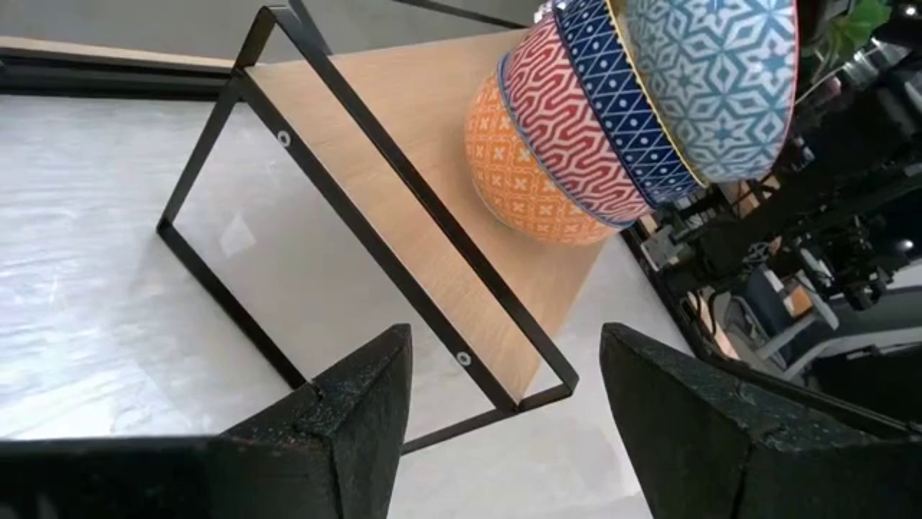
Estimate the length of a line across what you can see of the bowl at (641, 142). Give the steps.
Actual size ≈ 2.0 cm
Opposite edges: (597, 116), (642, 91)
Size in the image = √((642 - 597)² + (116 - 91)²) = 51 px
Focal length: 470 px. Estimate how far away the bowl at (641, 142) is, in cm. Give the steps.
Depth = focal length · actual size / size in the image = 470 · 2.0 / 51 = 18.4 cm
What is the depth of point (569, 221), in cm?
24.3
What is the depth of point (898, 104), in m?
0.466
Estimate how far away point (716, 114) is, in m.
0.180
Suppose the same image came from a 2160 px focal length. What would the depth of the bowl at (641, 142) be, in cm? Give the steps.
Depth = focal length · actual size / size in the image = 2160 · 2.0 / 51 = 84.7 cm
